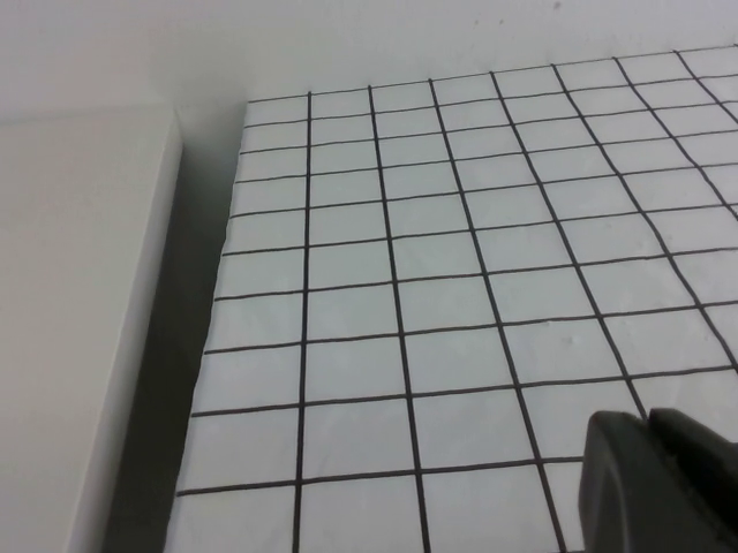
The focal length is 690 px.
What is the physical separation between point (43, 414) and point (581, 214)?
32.5 centimetres

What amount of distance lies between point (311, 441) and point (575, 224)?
0.218 metres

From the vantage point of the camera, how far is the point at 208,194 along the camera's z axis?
2.154 feet

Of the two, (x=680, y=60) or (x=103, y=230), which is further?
(x=680, y=60)

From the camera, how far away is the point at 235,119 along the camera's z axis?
0.613m

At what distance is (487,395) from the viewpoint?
0.332 metres

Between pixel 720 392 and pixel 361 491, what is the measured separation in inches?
6.73

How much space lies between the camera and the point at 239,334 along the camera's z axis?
1.244 feet

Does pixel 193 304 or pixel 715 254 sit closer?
pixel 715 254

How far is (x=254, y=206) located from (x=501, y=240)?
0.169 m

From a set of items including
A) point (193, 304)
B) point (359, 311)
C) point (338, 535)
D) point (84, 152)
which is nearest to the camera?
point (338, 535)

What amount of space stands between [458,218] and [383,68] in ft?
0.696

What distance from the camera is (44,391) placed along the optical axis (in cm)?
35.5

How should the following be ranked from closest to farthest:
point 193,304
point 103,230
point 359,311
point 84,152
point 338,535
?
point 338,535
point 359,311
point 103,230
point 84,152
point 193,304

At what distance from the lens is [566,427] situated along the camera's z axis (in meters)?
0.315

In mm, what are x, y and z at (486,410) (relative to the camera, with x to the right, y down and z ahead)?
(57, 59, 326)

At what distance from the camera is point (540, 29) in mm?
586

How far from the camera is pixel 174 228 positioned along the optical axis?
680mm

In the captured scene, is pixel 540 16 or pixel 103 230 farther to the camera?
pixel 540 16

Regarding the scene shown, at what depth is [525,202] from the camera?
452 millimetres

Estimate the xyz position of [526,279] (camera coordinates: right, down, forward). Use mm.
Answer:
(91, -4, 394)

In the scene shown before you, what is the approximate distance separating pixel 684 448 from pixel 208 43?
1.797 feet

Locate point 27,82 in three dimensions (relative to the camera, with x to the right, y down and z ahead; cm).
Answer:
(-27.6, -16.7, 57.5)
